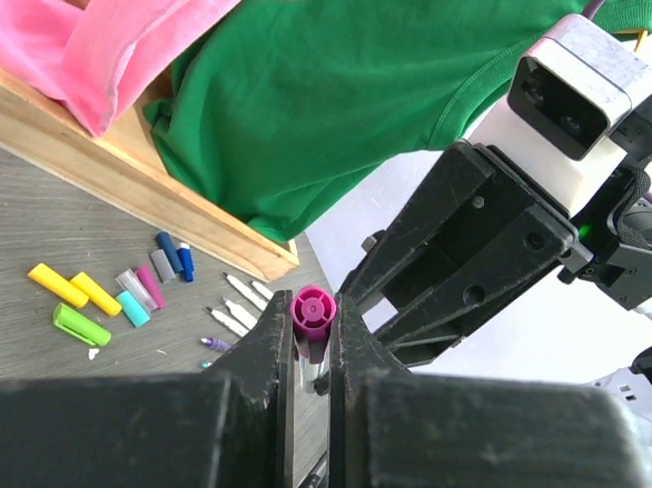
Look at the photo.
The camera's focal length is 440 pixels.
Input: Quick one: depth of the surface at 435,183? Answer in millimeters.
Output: Approximately 197 mm
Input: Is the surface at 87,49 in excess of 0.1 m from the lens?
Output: Yes
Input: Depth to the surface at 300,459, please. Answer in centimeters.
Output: Approximately 45.9 cm
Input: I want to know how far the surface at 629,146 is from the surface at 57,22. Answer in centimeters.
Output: Approximately 46.1 cm
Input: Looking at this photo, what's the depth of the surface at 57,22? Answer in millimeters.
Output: Approximately 396 mm
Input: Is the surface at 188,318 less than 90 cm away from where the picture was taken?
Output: Yes
